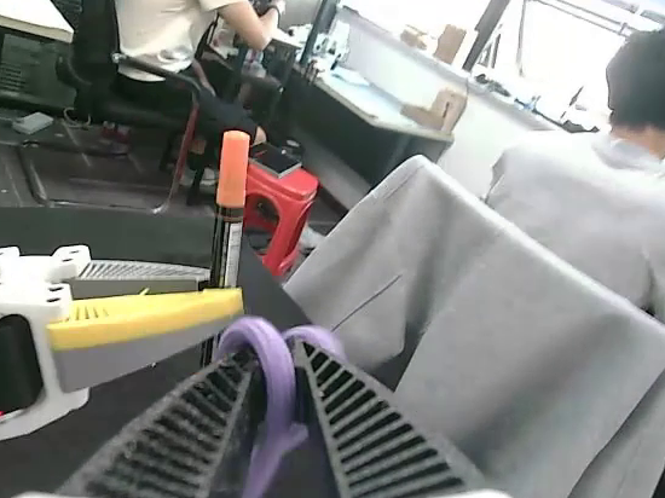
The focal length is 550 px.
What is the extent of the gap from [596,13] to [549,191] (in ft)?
5.364

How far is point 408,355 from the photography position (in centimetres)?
82.6

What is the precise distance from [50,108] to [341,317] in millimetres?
1919

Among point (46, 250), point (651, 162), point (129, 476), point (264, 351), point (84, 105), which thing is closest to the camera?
point (129, 476)

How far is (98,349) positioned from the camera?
0.195 meters

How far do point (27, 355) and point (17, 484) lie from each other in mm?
303

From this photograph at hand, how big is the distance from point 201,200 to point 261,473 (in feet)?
6.938

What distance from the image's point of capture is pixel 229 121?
189.1 cm

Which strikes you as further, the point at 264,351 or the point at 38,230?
the point at 38,230

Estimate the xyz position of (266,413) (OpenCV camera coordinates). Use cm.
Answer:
(-1.4, 3.6, 11.9)

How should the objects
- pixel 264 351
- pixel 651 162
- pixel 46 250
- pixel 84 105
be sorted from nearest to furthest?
1. pixel 264 351
2. pixel 46 250
3. pixel 651 162
4. pixel 84 105

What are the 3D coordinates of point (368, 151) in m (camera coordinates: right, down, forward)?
(0.154, -0.423, 2.381)

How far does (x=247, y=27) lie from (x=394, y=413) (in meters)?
1.836

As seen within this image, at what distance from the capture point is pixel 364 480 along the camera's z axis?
89 millimetres

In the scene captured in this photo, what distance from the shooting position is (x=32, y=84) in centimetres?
212.9

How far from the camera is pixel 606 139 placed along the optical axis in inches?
37.81

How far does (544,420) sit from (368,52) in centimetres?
237.3

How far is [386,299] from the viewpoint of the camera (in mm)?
834

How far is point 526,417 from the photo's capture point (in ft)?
2.400

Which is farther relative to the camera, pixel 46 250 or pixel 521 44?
pixel 521 44

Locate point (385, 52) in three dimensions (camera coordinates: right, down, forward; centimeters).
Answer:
(25.6, -96.1, 269.5)

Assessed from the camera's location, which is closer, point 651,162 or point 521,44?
point 651,162

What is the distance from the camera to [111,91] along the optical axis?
1.720 meters
